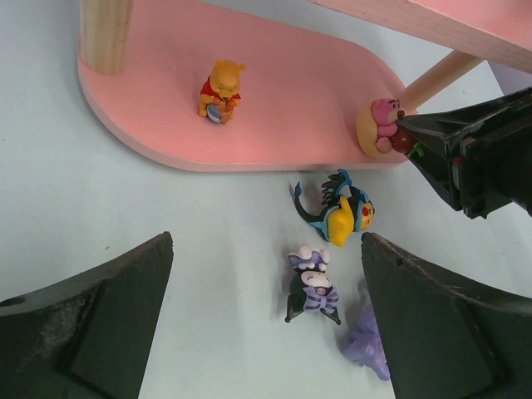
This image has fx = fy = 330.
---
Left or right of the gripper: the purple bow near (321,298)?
right
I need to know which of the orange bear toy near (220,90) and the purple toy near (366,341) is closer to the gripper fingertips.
the orange bear toy
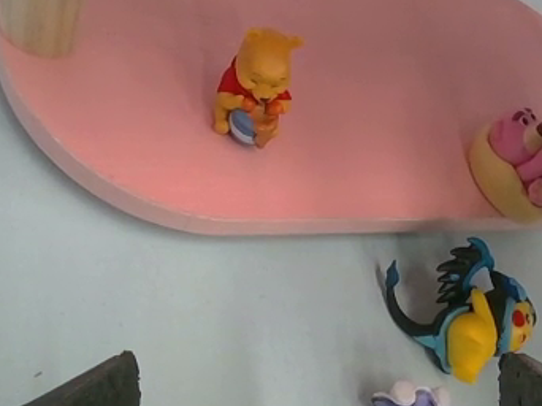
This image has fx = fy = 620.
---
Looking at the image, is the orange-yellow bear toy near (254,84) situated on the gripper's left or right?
left
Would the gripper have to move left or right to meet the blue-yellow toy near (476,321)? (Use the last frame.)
right
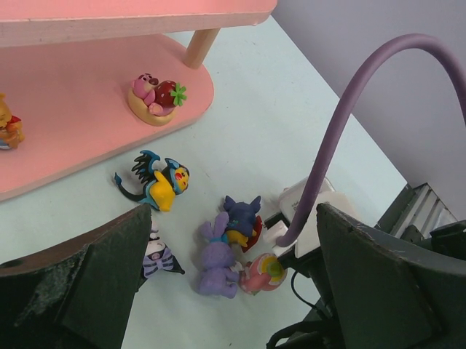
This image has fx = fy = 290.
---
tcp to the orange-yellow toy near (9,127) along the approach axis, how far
approx. 4.1 inches
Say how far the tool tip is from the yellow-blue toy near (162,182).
approx. 7.1 inches
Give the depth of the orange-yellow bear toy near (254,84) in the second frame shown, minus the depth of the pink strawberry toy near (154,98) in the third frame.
-2.9 inches
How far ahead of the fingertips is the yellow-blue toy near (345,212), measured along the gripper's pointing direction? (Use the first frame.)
approx. 4.0 inches
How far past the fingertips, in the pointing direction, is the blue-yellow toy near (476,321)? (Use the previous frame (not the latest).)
approx. 4.0 inches
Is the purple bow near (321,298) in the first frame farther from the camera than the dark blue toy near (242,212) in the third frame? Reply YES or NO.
NO
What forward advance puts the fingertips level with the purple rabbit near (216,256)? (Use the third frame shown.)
approx. 1.7 inches
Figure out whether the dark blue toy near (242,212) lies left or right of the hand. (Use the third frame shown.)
right
